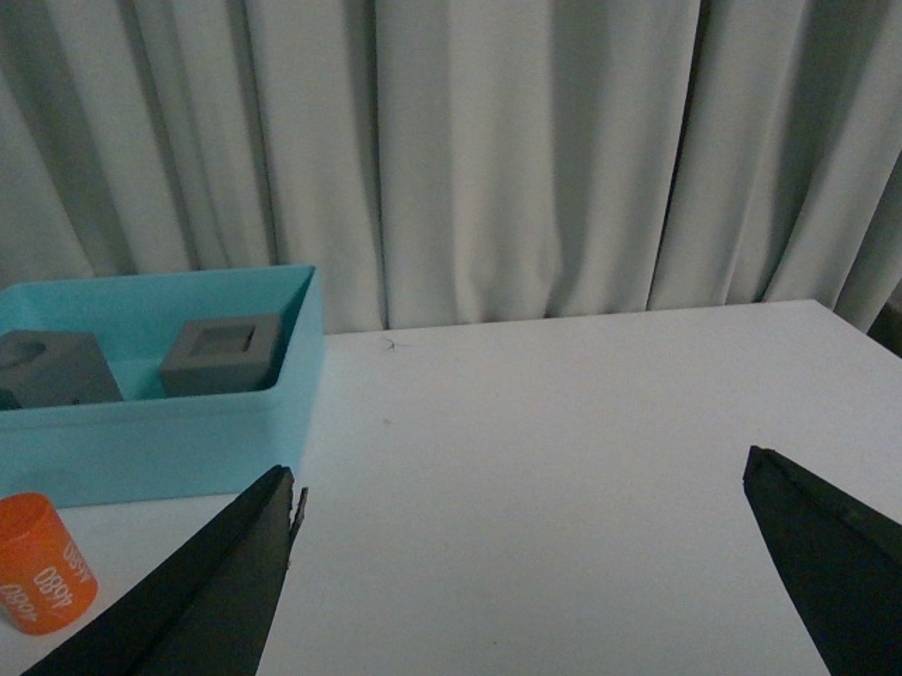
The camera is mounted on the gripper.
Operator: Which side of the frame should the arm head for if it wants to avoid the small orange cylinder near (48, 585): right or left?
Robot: Right
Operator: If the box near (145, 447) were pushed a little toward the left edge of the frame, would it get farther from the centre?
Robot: Yes
